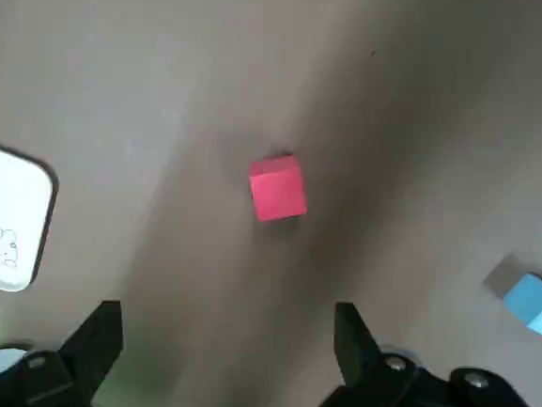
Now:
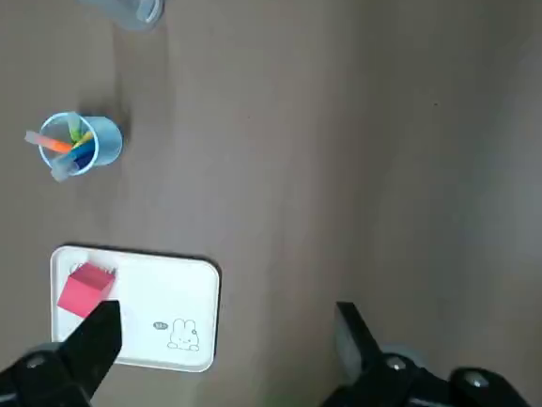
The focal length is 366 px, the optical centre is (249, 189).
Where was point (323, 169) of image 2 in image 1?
[213, 94]
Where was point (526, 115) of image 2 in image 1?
[474, 105]
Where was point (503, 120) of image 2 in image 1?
[447, 104]
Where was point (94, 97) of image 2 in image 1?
out of view
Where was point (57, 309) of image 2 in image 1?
out of view
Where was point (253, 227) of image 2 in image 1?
[108, 141]
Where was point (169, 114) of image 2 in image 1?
out of view
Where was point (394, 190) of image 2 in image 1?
[292, 148]
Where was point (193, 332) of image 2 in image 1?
[12, 245]
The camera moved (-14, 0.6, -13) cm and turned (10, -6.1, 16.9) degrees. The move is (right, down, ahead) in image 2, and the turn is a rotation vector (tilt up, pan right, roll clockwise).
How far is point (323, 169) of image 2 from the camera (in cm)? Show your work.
Same point in image 1: (213, 94)
Lens distortion: small
With the camera's turn undone = (213, 94) rotated by (-10, 6.1, -16.9) degrees = (236, 168)
Disparity in x = 236 - 323 = -87 px
Pixels from centre = 236 - 249 = -13 px
Depth = (focal length × move right - pixels from centre × move ahead) / disparity = (366 × (-14) - (-13) × (-13)) / (-87) = (-5124 - 169) / (-87) = -5293 / (-87) = 60.8 cm
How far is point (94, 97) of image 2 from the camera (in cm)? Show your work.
Same point in image 1: out of view, so can't triangulate
Estimated depth ≈ 60.5 cm
